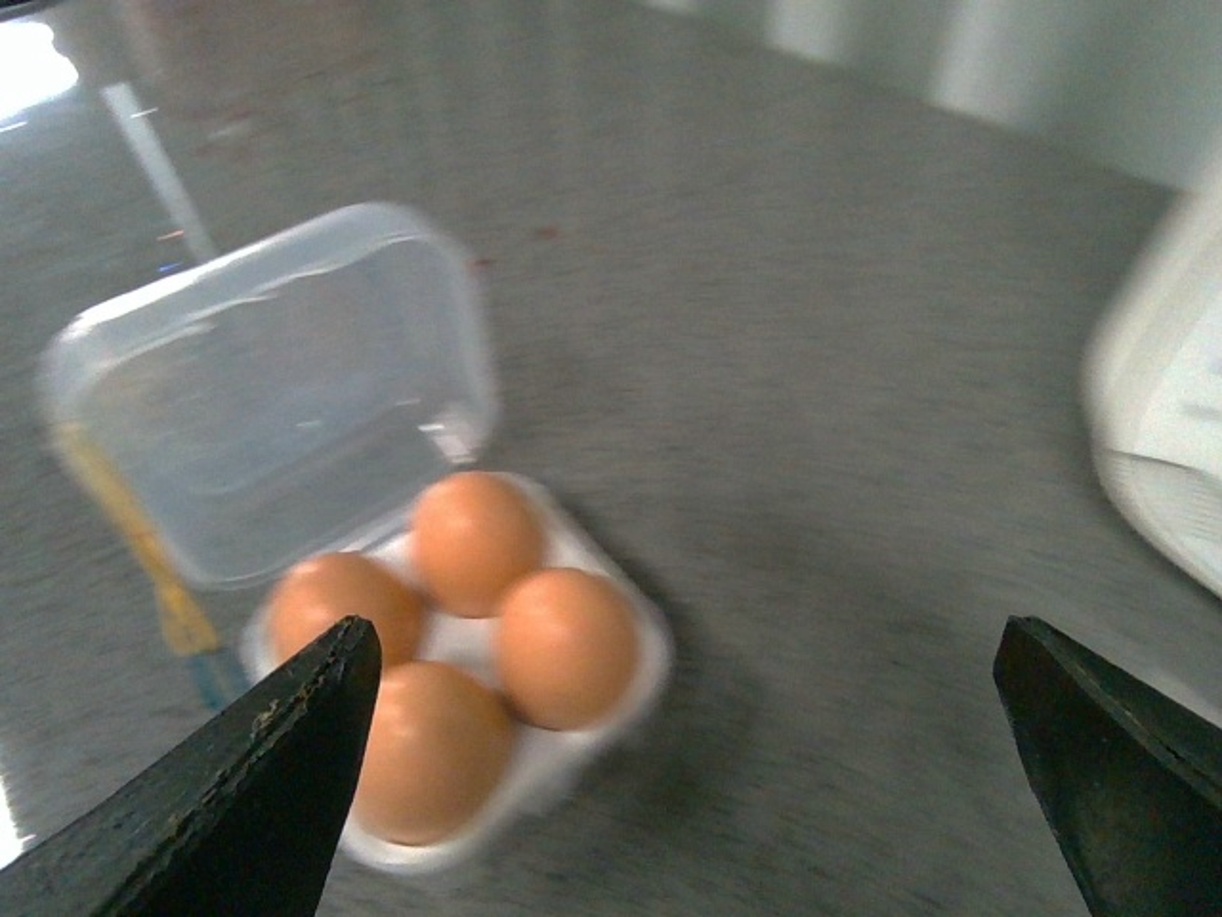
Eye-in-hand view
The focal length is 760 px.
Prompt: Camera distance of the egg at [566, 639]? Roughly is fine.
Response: 0.19 meters.

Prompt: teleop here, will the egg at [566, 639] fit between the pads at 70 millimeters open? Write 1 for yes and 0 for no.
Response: 1

